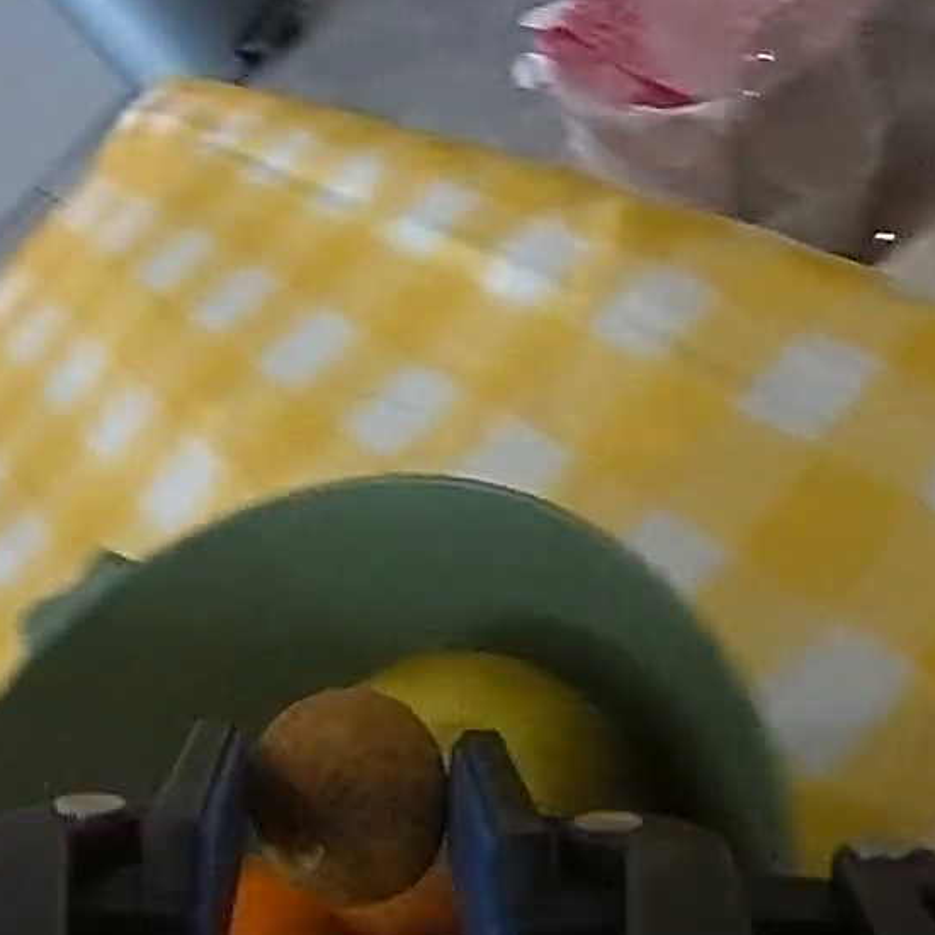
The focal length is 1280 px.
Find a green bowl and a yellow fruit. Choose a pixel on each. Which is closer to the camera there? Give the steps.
Green bowl: pixel (308, 590), depth ≈ 26.2 cm
Yellow fruit: pixel (573, 759), depth ≈ 22.1 cm
Depths: 22.1 < 26.2
Closer: yellow fruit
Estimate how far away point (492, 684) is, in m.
0.230
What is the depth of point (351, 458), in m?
0.374
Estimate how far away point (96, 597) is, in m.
0.267
